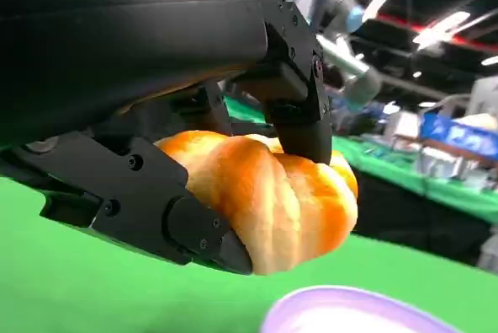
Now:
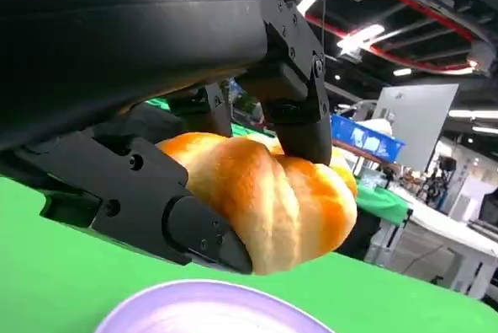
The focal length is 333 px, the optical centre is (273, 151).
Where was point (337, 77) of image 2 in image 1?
[417, 73]
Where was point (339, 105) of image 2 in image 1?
[420, 104]
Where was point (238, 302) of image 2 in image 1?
[368, 310]
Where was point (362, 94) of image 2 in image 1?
[448, 89]
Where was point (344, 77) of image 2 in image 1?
[425, 73]
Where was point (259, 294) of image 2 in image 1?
[389, 303]
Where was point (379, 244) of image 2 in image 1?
[493, 251]
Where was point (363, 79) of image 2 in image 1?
[448, 73]
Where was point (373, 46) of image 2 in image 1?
[455, 37]
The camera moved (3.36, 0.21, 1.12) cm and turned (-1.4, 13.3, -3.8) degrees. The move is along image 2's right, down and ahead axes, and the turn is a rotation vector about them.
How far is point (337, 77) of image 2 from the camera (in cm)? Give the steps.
Same point in image 1: (417, 73)
Lens distortion: small
With the camera's turn undone = (417, 73) rotated by (1.4, -13.3, 3.8) degrees = (337, 77)
Parallax in x = 337 − 337 = 0 px, too small to triangulate
Depth ≈ 682.0 cm
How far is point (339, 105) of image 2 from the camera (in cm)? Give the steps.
Same point in image 1: (420, 104)
Lens distortion: small
With the camera's turn undone = (420, 104) rotated by (1.4, -13.3, 3.8) degrees = (338, 106)
Parallax in x = 338 − 339 = -1 px, too small to triangulate
Depth ≈ 700.3 cm
